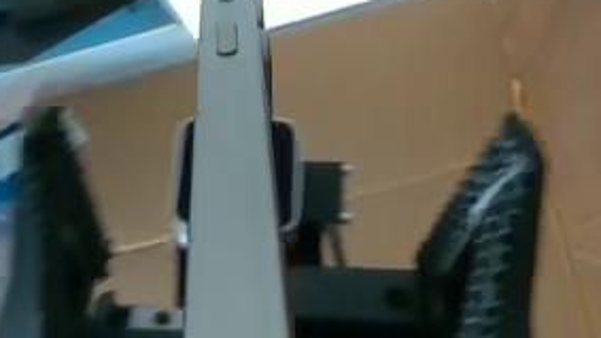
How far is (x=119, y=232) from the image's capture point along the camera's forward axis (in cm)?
83.0

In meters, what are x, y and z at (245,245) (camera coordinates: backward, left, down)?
(-0.079, 0.006, 0.009)

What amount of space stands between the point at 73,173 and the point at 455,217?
3.42 inches

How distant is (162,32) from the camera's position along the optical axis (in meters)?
0.85

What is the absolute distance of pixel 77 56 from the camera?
2.847ft

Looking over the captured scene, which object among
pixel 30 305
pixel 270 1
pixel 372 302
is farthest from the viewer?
pixel 270 1

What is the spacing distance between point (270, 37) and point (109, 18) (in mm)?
208

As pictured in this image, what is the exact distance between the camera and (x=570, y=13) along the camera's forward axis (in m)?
0.59

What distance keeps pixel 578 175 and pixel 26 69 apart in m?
0.67

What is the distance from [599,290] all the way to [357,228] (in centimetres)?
25.3

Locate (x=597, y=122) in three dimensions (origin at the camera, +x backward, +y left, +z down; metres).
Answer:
(-0.593, -0.240, -0.038)

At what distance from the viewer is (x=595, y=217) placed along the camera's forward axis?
0.66 metres

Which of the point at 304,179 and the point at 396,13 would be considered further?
the point at 396,13

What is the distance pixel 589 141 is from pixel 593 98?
4.9 cm

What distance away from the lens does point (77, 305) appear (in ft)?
0.55

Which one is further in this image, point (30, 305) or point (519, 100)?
point (519, 100)

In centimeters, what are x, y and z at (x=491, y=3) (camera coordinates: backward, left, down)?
(-82.1, -21.6, -18.9)

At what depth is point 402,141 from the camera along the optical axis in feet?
2.67

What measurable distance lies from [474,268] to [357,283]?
0.06m

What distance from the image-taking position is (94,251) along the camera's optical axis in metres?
0.17

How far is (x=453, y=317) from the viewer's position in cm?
17.4

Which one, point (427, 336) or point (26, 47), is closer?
point (427, 336)

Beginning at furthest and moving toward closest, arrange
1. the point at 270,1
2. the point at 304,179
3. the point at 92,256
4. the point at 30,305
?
1. the point at 270,1
2. the point at 304,179
3. the point at 92,256
4. the point at 30,305
